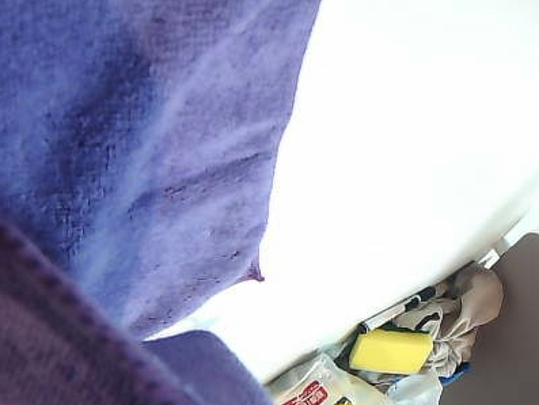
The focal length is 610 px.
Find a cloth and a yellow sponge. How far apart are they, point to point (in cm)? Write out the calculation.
Cloth: at (105, 99), depth ≈ 17.4 cm
Yellow sponge: at (382, 351), depth ≈ 86.2 cm
Gap in the image plane ≈ 17.9 cm
Depth gap = 86.2 − 17.4 = 68.8 cm
Distance = √(gap in the image plane² + depth gap²) = √(17.9² + 68.8²) = 71.1 cm
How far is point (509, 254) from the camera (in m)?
0.887
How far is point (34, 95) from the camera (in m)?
0.161
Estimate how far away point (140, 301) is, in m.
0.314
